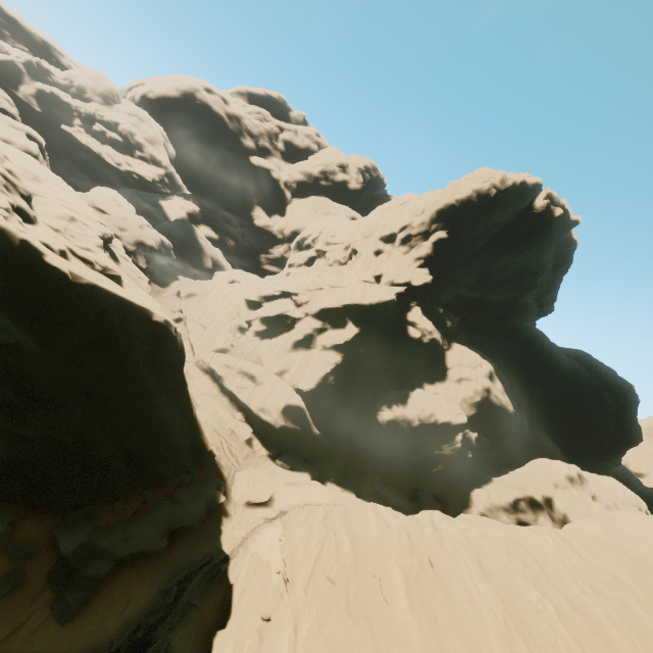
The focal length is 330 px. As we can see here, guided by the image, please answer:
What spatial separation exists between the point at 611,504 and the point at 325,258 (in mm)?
47299

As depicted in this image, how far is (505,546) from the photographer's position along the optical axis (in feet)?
46.7

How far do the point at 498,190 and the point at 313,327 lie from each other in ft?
96.3

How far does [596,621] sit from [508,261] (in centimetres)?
4103

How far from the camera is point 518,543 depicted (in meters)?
14.7

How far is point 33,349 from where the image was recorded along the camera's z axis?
11.3m

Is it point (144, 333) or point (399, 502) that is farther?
point (399, 502)

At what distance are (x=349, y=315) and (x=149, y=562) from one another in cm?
2556

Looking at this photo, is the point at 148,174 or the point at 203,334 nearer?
the point at 203,334

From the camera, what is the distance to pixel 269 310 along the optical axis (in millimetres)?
38719

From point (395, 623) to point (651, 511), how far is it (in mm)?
58564

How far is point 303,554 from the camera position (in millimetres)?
15984

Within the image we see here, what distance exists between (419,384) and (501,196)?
1042 inches

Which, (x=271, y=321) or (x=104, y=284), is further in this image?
(x=271, y=321)

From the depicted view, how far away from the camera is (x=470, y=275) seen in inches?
1812

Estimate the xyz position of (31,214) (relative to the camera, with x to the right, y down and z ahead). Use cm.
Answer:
(-1187, -449, 1312)

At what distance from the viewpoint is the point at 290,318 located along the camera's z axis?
38312mm

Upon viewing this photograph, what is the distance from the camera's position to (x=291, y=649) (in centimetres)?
1148

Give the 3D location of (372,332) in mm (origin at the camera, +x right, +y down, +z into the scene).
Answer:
(5052, 611, 35531)

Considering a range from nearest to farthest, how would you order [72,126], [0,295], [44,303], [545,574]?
[0,295] < [44,303] < [545,574] < [72,126]

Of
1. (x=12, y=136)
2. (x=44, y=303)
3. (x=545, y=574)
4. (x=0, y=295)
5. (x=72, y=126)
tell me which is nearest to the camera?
(x=0, y=295)

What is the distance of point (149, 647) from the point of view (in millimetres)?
13688

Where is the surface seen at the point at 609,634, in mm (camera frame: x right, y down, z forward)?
(9390, 10202, 10828)
